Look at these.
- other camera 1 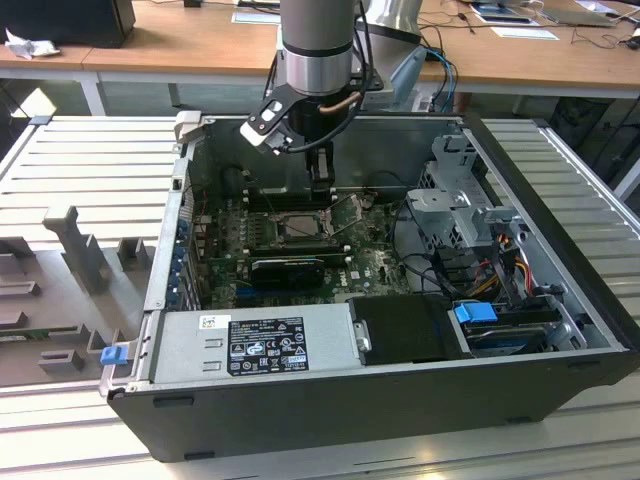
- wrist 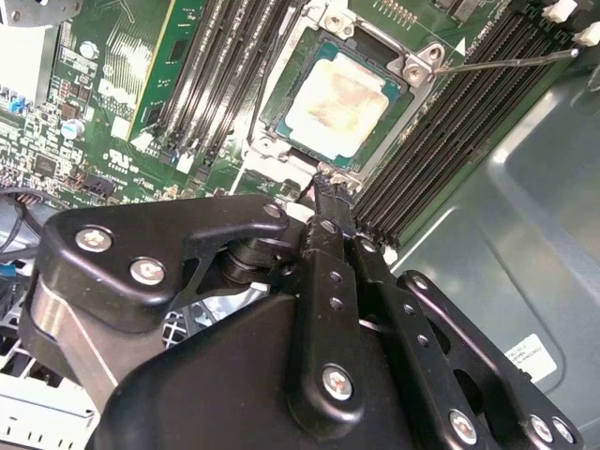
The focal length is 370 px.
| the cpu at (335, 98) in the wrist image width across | 4.3 cm |
